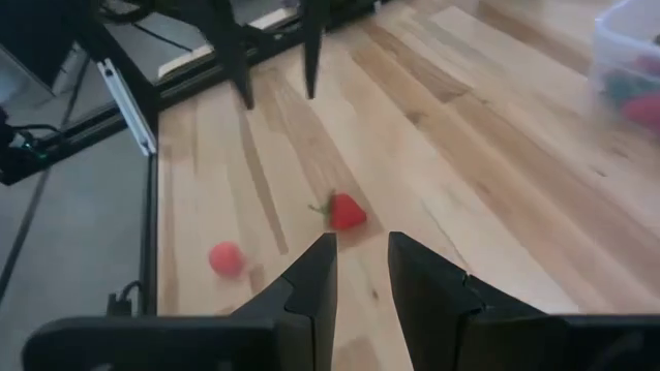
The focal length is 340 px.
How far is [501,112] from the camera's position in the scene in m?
0.353

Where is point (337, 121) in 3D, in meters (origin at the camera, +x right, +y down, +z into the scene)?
(0.010, -0.080, 0.421)

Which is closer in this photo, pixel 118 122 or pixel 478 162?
pixel 478 162

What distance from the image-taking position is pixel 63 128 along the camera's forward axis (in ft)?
1.949

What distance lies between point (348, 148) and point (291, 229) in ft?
0.382

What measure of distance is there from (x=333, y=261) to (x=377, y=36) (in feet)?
1.662

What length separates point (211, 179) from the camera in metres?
0.424

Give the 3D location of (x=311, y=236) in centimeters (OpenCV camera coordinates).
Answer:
(-1.7, 4.9, 32.6)

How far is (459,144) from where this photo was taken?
34.2 centimetres

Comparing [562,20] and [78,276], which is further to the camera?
[562,20]

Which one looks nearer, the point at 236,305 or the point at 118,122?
the point at 236,305

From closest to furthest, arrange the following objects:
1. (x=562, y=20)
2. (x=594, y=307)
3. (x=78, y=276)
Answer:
(x=594, y=307)
(x=78, y=276)
(x=562, y=20)

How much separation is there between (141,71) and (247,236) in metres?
0.378

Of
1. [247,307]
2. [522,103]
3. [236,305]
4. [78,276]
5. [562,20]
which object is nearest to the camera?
[247,307]

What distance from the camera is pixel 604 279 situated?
0.758 feet

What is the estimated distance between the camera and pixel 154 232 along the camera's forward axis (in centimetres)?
39.3

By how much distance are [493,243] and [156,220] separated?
368 millimetres

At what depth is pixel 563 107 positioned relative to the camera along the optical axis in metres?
0.332

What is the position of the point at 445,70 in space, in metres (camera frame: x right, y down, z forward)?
(0.145, -0.144, 0.421)

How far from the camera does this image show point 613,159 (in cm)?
28.3

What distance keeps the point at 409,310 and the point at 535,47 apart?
0.436 meters

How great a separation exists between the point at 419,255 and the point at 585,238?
23.9cm

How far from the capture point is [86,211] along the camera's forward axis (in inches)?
18.26
